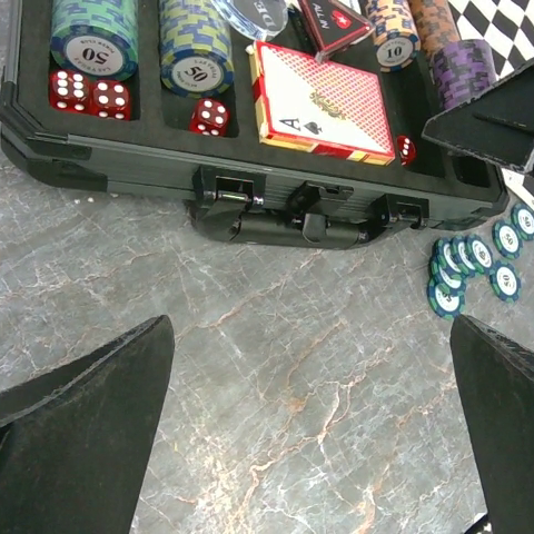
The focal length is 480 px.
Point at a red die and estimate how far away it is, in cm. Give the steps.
Pixel: (210, 117)
Endpoints: (193, 112), (227, 122)
Span in pixels = sqrt((227 - 193)^2 + (122 - 112)^2) = 35 px
True span: about 1.9 cm
Depth = focal length * true span / span in pixels = 480 * 1.9 / 35 = 26.1 cm
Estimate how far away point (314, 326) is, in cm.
32.7
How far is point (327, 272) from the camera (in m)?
0.345
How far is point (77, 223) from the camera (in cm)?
26.7
